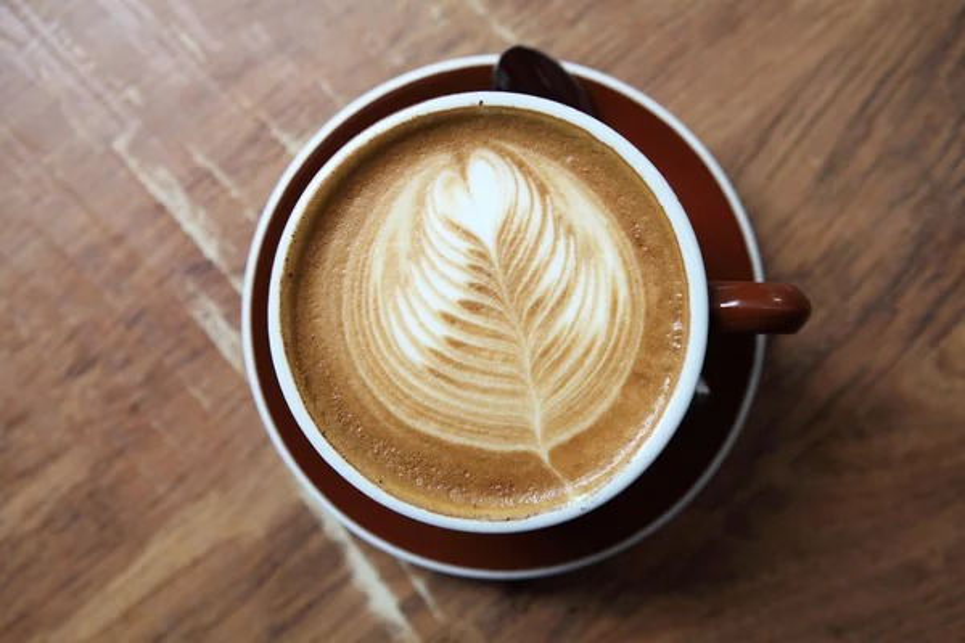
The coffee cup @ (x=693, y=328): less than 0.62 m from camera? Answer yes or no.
Yes.
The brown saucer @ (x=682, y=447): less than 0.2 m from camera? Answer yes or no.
No.
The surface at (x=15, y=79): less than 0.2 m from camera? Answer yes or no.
No.
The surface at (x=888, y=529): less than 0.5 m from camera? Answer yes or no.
Yes.
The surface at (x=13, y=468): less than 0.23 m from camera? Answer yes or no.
No.
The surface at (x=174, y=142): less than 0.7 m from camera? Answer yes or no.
Yes.
